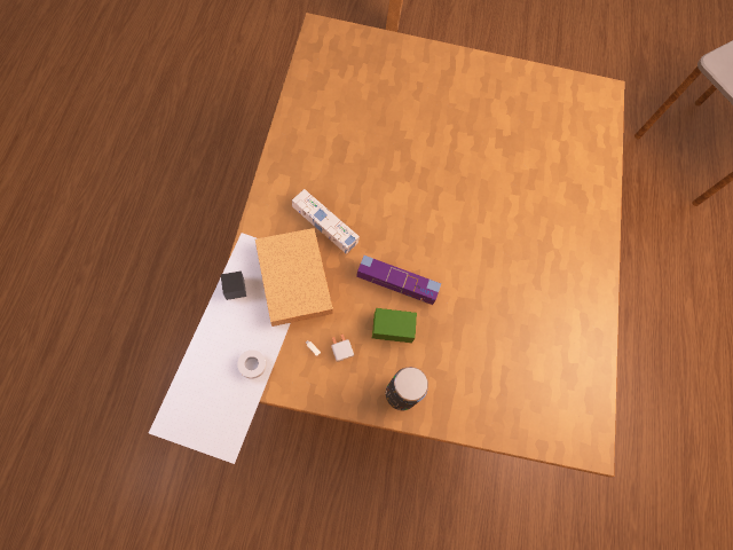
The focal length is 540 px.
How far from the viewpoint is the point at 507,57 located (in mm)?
1666

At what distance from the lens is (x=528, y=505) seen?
1.831 m

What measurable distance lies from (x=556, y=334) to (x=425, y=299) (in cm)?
34.0

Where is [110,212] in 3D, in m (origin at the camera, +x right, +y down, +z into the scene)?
(-0.979, -0.239, 2.083)

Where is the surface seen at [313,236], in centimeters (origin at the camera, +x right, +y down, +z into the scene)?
(-13.3, -9.6, 135.6)

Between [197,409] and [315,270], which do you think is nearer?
[197,409]

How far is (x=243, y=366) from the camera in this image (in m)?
1.253

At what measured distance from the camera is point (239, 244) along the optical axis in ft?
4.523

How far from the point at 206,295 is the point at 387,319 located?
0.954 metres

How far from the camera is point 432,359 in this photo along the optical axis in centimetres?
131.5

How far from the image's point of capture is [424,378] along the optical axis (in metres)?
1.145

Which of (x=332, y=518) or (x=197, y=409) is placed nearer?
(x=197, y=409)

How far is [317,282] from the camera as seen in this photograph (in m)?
1.315

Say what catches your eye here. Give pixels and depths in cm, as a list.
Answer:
- box (293, 277): 131.4 cm
- jar (407, 389): 113.5 cm

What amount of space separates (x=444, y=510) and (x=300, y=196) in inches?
45.15

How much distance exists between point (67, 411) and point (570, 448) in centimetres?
157.7

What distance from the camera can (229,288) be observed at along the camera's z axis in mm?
1285

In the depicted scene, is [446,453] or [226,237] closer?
[446,453]
